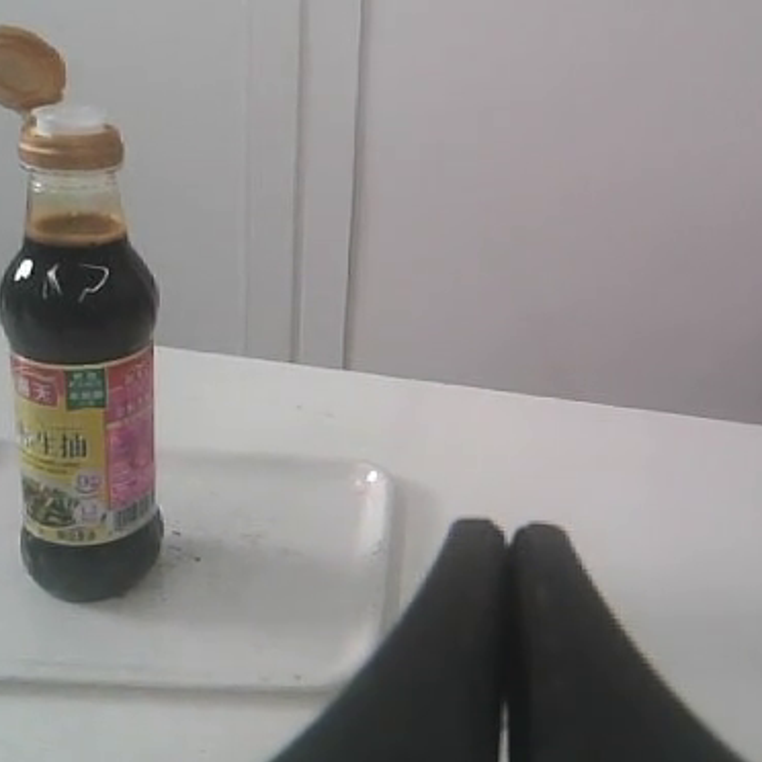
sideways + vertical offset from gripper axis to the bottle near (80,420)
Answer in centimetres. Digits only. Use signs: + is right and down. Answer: -18.8, 12.6
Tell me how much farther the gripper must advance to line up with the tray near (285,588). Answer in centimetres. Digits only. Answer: 34.4
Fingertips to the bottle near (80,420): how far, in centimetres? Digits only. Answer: 38.8
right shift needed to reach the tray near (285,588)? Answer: no
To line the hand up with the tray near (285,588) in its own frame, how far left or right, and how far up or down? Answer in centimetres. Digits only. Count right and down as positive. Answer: -11.0, 23.7
